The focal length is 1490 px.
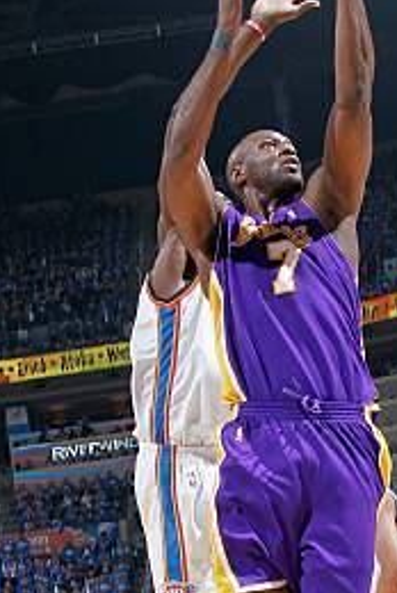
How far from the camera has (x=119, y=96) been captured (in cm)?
3372

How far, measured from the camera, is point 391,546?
17.0 feet

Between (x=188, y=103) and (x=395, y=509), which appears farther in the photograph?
(x=395, y=509)

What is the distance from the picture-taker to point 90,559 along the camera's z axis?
27.0 metres

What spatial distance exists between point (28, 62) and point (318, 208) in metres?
29.3

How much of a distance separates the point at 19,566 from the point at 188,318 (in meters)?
21.8

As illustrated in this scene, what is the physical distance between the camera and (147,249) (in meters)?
32.1

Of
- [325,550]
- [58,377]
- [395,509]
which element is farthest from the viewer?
[58,377]

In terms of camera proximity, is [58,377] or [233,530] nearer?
[233,530]

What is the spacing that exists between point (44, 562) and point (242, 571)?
77.9 ft

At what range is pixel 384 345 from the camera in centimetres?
2983

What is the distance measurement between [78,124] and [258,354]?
30.1 m

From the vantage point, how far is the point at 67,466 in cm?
3048

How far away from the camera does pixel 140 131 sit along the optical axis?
33.8 meters

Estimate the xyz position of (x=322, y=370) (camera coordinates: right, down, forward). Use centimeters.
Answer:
(35, 21, 419)

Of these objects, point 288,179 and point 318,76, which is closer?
point 288,179

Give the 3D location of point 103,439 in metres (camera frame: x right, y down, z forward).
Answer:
(-1.93, 2.90, 30.28)

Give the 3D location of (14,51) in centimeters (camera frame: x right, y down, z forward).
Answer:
(-372, -495, 3119)

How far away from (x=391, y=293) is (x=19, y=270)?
8.26 m

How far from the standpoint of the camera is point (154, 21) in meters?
32.4

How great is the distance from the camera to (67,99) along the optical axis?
3368cm

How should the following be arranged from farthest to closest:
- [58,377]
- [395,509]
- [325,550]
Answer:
[58,377]
[395,509]
[325,550]

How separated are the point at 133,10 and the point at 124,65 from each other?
1.57 metres
